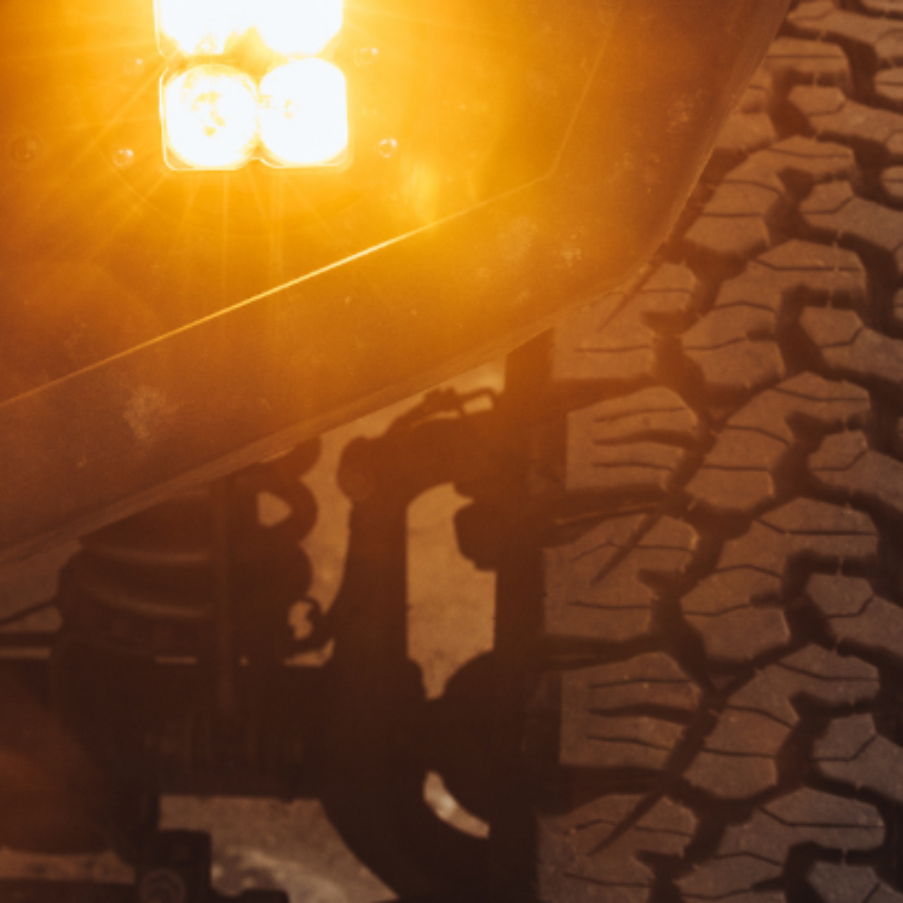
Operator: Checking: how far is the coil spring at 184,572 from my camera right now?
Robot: About 128.4 centimetres.
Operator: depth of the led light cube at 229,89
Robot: About 92.2 centimetres.
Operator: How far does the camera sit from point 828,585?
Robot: About 110.6 centimetres.
